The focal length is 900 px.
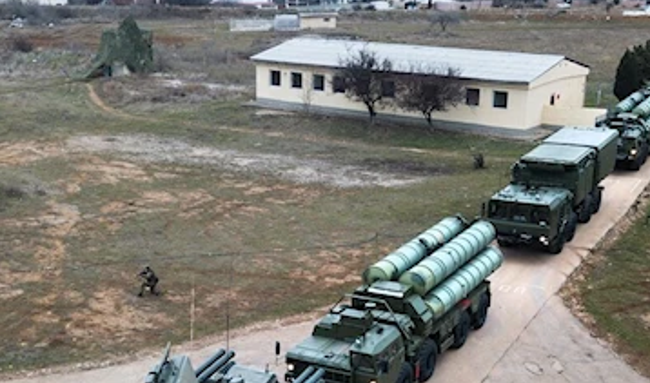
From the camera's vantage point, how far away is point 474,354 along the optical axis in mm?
19436

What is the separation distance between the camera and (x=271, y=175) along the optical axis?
35.7 meters

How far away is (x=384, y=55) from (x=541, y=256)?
2443 cm

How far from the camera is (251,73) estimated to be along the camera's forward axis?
204 ft

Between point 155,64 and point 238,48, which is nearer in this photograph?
point 155,64

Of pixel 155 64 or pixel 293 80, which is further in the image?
pixel 155 64

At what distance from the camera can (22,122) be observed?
4615 centimetres

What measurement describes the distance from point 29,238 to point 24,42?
51888 millimetres

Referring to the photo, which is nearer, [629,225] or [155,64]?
[629,225]

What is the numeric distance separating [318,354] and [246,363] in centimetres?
307

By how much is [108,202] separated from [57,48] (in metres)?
45.6

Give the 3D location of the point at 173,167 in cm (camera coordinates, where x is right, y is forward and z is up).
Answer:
(-613, 3672, 95)

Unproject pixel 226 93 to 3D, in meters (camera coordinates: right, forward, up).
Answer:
(-5.90, 54.33, 5.83)

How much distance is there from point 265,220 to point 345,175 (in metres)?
7.27

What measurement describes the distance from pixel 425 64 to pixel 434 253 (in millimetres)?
27422

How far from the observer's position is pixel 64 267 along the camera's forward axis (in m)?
24.5

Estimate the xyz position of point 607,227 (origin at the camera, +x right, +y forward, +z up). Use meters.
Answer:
(9.09, 28.87, -1.17)

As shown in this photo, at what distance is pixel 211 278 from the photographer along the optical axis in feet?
78.2

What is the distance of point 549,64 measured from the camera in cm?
4441

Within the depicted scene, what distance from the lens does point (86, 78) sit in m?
59.4

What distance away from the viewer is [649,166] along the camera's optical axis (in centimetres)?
3737

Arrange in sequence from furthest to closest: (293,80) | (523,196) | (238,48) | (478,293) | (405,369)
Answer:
(238,48) > (293,80) > (523,196) > (478,293) > (405,369)

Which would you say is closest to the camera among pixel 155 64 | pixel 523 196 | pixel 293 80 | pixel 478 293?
pixel 478 293
